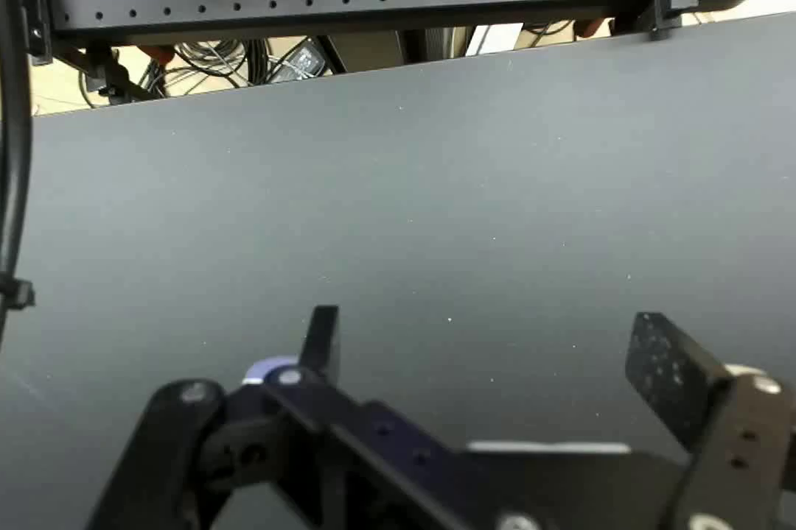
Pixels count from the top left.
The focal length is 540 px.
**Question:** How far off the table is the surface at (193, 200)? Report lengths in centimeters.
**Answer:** 0.0 cm

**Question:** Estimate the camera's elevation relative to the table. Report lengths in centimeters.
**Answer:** 44.9 cm

